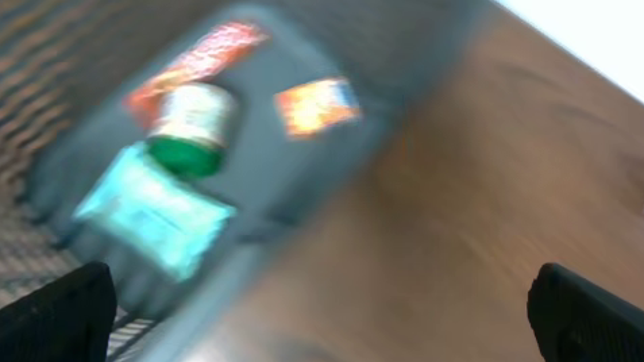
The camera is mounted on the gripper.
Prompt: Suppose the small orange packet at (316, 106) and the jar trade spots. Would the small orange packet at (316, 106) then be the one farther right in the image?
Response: No

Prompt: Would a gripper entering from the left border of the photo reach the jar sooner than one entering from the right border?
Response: Yes

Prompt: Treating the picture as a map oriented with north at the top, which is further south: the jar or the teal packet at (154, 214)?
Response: The teal packet

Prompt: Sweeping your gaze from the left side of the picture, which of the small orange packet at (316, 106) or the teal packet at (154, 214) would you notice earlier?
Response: The teal packet

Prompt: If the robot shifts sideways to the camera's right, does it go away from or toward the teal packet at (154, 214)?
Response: Away from

